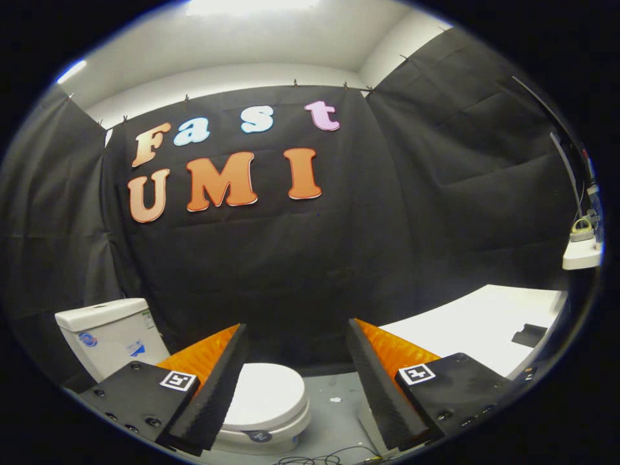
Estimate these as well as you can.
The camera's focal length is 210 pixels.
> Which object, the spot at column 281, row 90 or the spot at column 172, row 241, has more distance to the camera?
spot at column 281, row 90
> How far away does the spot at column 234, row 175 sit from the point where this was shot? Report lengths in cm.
111.9
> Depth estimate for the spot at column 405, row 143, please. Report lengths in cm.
116.1
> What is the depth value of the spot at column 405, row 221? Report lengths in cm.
119.1
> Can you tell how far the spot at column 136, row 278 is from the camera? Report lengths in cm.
99.7
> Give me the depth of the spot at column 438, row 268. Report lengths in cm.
106.4
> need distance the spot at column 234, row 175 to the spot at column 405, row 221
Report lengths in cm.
105.5
